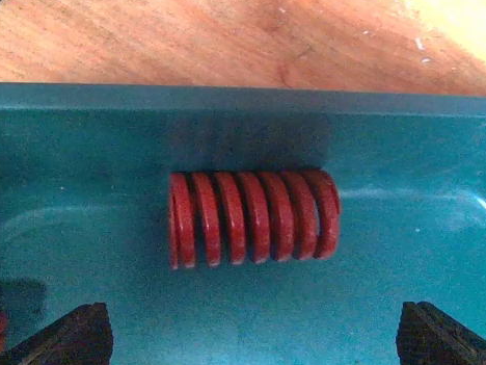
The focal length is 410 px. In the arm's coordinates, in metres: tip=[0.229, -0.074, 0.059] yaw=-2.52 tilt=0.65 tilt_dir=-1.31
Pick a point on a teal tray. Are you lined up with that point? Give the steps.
Teal tray: pixel (39, 181)
Where the gripper would land if it went straight down: (220, 299)
Offset right in the picture: about -0.057 m
Offset up in the picture: about 0.037 m
Picture right, in the arm's axes = (cos(yaw), sin(yaw)) = (cos(-2.52), sin(-2.52)) = (-0.813, -0.582)
Picture up, in the arm's axes = (-sin(yaw), cos(yaw)) = (0.582, -0.813)
Move = offset right * picture right + offset up * picture up = -0.057 * (-0.813, -0.582) + 0.037 * (0.582, -0.813) = (0.068, 0.003) m
New position = tip + move = (0.229, -0.074) + (0.068, 0.003) = (0.297, -0.071) m
Distance to move = sqrt(0.068^2 + 0.003^2) = 0.068 m
Lined up (within 0.02 m)? 0.068 >= 0.02, so no
